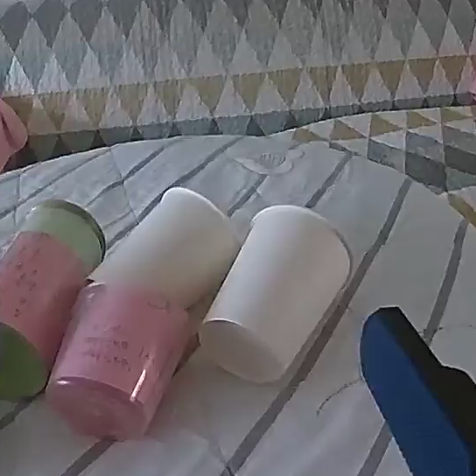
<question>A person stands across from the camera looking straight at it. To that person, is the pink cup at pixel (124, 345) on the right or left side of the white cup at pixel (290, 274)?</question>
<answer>Right.</answer>
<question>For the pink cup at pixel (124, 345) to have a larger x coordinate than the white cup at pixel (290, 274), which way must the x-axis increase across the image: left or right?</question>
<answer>Left.</answer>
